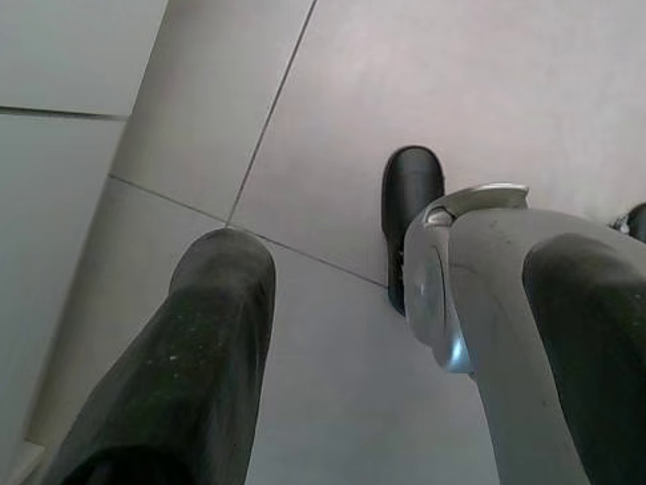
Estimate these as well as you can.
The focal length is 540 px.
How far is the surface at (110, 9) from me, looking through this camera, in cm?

45.4 cm

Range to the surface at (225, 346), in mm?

67 mm

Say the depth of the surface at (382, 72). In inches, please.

23.2 in

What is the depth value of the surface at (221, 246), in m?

0.094 m

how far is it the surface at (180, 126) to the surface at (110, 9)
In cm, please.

17.4 cm

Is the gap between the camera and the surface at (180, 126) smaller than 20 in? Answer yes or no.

no

